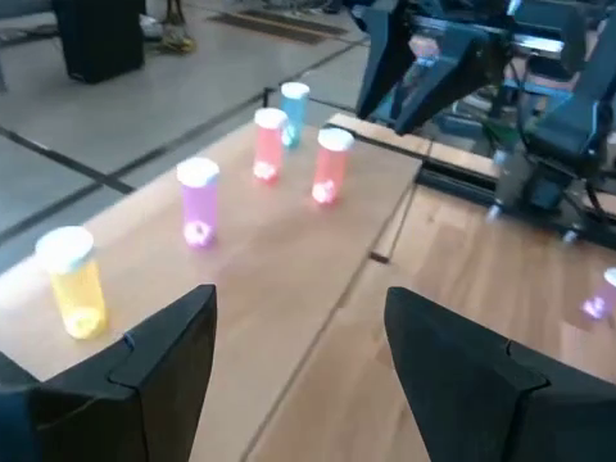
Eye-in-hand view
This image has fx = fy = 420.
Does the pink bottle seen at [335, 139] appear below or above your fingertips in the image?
Above.
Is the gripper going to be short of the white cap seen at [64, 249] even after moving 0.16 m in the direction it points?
No.
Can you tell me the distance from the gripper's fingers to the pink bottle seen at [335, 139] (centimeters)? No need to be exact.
25 cm.
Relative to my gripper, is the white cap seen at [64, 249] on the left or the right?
Left.
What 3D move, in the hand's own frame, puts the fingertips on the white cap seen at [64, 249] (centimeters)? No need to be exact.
11 cm to the left; 2 cm down; 10 cm forward.
